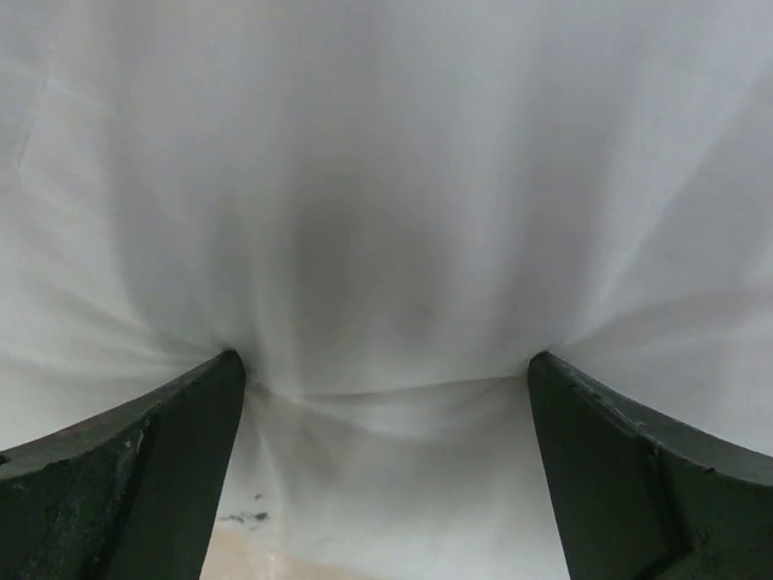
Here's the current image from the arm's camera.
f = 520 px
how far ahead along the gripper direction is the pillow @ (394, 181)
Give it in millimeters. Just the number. 15
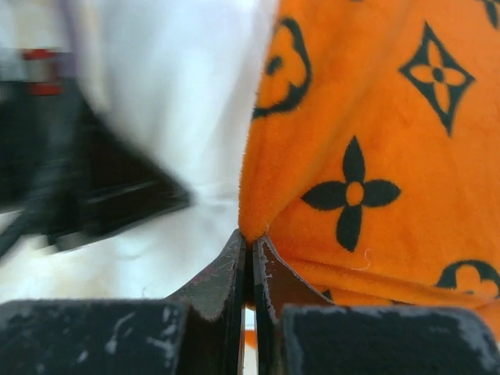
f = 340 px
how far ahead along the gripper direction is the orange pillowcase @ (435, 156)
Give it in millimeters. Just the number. 90
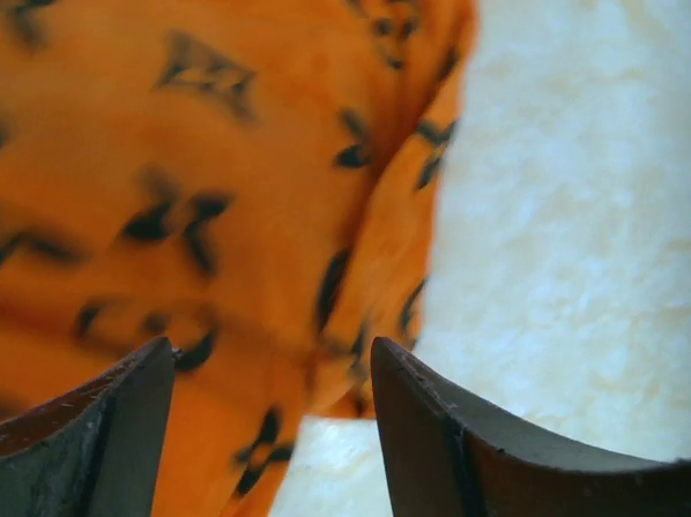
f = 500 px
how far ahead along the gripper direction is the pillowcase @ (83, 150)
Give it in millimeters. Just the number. 94
